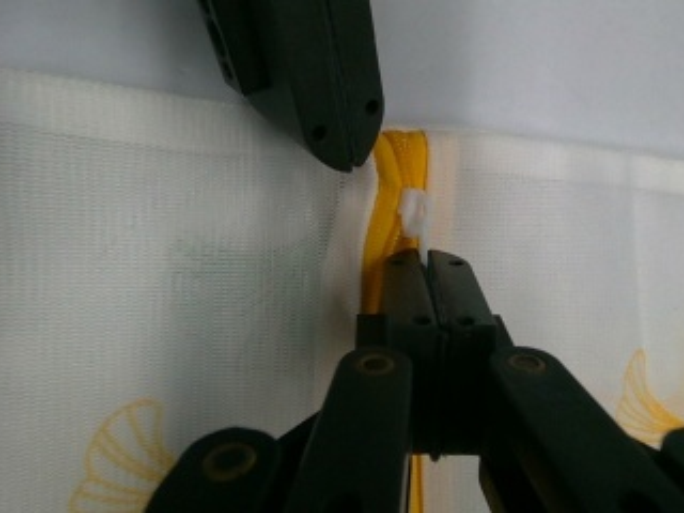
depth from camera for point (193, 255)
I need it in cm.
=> 9.6
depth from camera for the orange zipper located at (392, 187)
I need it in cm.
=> 10.4
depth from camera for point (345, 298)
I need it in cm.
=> 10.6
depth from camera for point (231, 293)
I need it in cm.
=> 9.8
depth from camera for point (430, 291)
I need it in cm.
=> 8.0
